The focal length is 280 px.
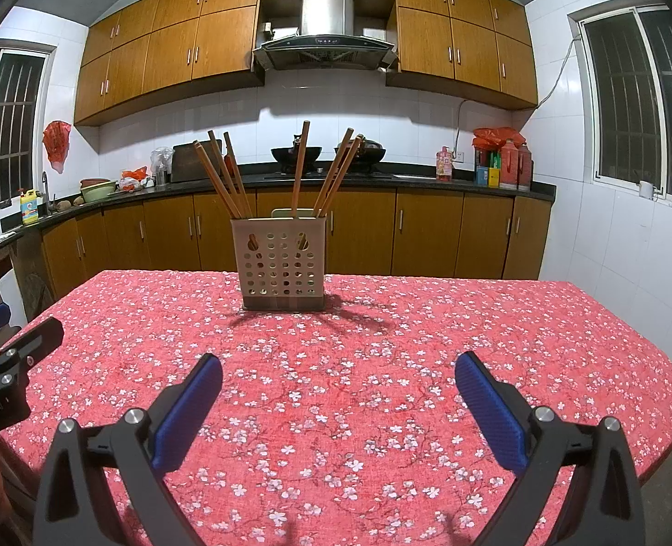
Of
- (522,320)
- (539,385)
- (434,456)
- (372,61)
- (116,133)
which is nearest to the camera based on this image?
(434,456)

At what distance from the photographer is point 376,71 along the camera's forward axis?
1.700 m

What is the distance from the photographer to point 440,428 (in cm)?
22.1

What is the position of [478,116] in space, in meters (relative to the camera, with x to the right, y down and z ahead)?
(1.147, -1.269, 1.821)

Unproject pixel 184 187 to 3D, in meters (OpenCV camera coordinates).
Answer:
(-0.894, -0.506, 1.446)

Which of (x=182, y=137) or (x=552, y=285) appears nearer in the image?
(x=552, y=285)

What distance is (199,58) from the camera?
4.180ft

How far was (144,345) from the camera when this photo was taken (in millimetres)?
318

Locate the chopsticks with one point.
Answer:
(300,166)

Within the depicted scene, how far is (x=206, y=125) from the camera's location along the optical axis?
1.781 m

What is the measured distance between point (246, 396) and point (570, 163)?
82.61 inches

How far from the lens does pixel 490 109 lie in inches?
70.59

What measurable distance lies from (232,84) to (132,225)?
1171 mm

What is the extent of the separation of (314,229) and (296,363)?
178mm

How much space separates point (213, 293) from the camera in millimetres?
476

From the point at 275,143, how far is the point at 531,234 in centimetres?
192.3

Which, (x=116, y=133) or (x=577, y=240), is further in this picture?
(x=116, y=133)

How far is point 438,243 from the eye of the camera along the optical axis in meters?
1.600

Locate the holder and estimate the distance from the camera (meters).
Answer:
(282, 268), 0.403 meters
